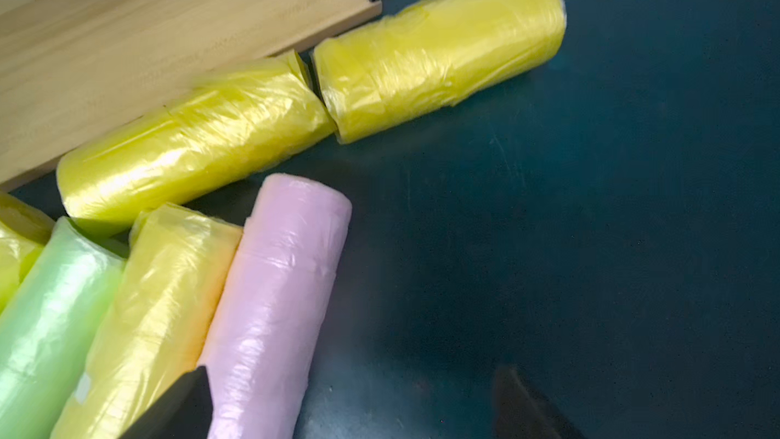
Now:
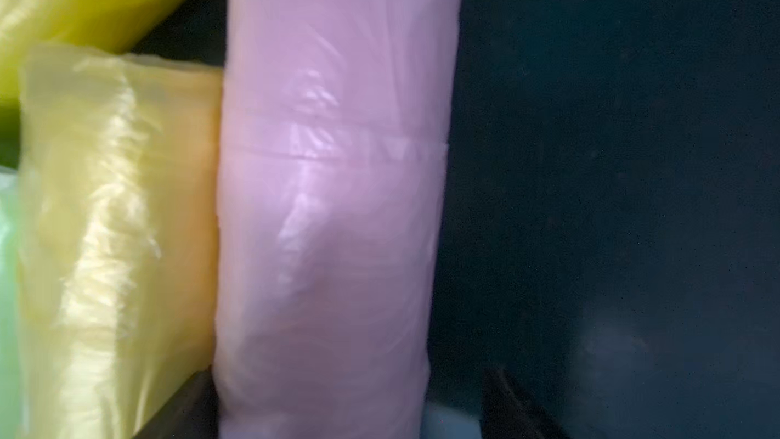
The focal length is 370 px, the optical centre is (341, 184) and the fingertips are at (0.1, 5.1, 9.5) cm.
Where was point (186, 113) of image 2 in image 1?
[225, 242]
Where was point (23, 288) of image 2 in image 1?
[116, 314]
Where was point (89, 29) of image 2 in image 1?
[178, 198]
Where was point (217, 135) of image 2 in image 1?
[237, 252]
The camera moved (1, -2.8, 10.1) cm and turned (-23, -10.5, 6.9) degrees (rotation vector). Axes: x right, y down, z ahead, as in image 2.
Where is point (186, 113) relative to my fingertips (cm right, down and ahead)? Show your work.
Match in image 1: (225, 242)
Lens distortion: small
Without the rotation = (225, 242) rotated by (23, 10.5, -6.9) degrees = (294, 101)
Parallax in x = 294 - 186 = 108 px
Pixels from centre = 294 - 341 = -47 px
Depth = (focal length * move right - pixels from centre * move ahead) / parallax = (370 * 1 - (-47) * 10.1) / 108 = (370 - (-474.7)) / 108 = 844.7 / 108 = 7.8 cm
Right of the camera = (x - centre x) * depth / focal length = (186 - 341) * 7.8 / 370 = -3.3 cm
Down from the camera = (y - centre y) * depth / focal length = (113 - 184) * 7.8 / 370 = -1.5 cm
Offset = (right, down, depth) - fingertips = (-3.3, -1.5, 7.8) - (0.1, 5.1, 9.5) = (-3.4, -6.6, -1.7) cm
Between the fingers? no
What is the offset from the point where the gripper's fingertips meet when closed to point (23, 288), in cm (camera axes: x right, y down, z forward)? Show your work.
Match in image 1: (116, 314)
Lens distortion: small
Without the rotation = (116, 314) rotated by (23, 10.5, -6.9) degrees = (217, 175)
Parallax in x = 217 - 23 = 194 px
Pixels from centre = 217 - 341 = -124 px
Depth = (focal length * move right - pixels from centre * move ahead) / parallax = (370 * 1 - (-124) * 10.1) / 194 = (370 - (-1252.4)) / 194 = 1622.4 / 194 = 8.4 cm
Right of the camera = (x - centre x) * depth / focal length = (23 - 341) * 8.4 / 370 = -7.2 cm
Down from the camera = (y - centre y) * depth / focal length = (288 - 184) * 8.4 / 370 = 2.4 cm
Offset = (right, down, depth) - fingertips = (-7.2, 2.4, 8.4) - (0.1, 5.1, 9.5) = (-7.3, -2.7, -1.1) cm
Between the fingers? no
